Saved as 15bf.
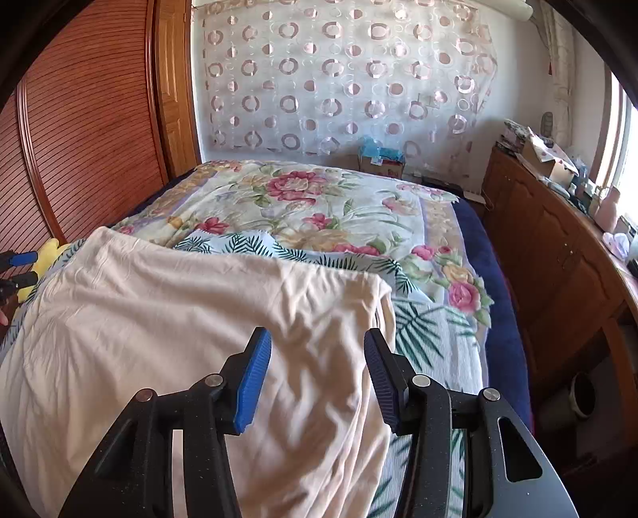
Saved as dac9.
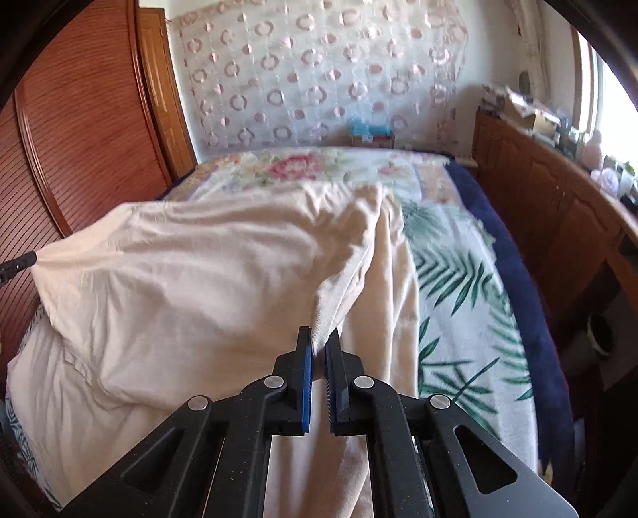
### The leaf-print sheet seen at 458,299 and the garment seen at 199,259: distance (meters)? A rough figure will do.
approximately 0.19 meters

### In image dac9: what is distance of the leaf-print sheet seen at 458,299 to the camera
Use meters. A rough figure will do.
approximately 0.14 meters

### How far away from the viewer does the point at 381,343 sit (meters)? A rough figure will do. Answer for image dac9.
approximately 0.11 meters

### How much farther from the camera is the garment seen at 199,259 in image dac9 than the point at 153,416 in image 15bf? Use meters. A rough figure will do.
0.12 meters

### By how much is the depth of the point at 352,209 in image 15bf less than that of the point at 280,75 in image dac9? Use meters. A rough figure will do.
0.47 meters

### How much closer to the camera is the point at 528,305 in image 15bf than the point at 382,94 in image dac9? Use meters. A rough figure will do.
0.50 meters

